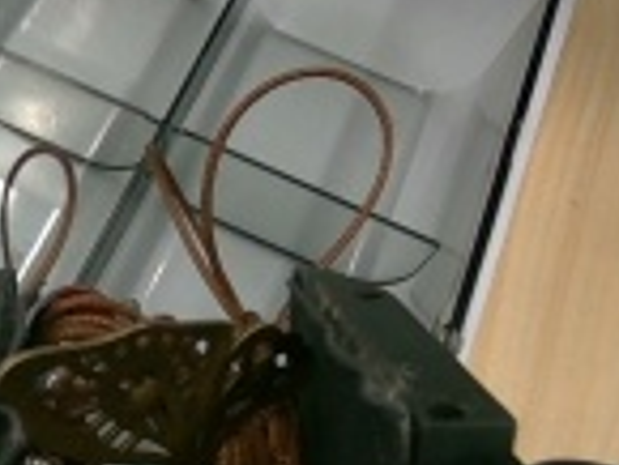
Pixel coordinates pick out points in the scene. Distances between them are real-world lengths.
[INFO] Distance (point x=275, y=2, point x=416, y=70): 3.8 cm
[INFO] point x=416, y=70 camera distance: 24.0 cm
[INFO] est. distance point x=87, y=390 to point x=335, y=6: 15.8 cm
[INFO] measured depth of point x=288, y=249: 21.3 cm
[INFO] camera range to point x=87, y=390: 9.3 cm
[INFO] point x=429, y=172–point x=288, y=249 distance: 4.3 cm
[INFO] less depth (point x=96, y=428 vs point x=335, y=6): Point x=96, y=428
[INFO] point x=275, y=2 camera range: 23.5 cm
